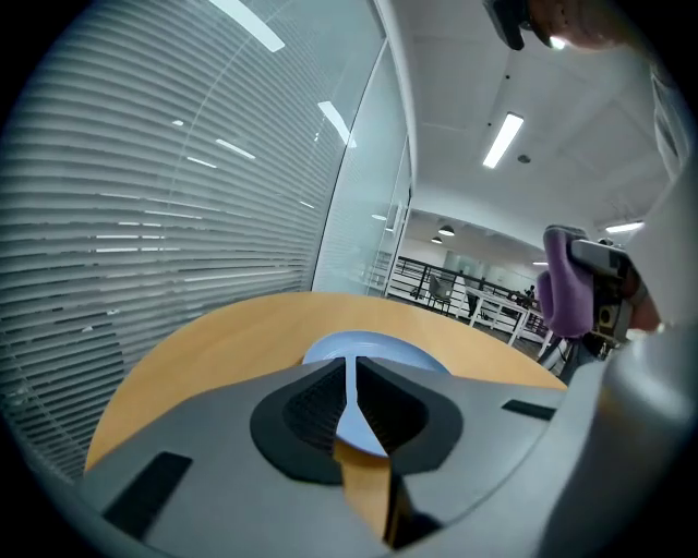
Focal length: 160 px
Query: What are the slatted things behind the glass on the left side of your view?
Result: Horizontal window blinds
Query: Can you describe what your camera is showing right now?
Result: A gripper is pointed at a pale blue plate on a rounded wooden table beside a glass wall with blinds, with a purple object held up on the right and an office in the background.
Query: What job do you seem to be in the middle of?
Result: Apparently moving a purple object to a plate
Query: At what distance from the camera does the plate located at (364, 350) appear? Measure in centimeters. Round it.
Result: 31
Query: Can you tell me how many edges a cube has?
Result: A cube has 12 edges.
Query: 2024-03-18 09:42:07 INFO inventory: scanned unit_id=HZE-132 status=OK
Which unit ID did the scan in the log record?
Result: HZE-132
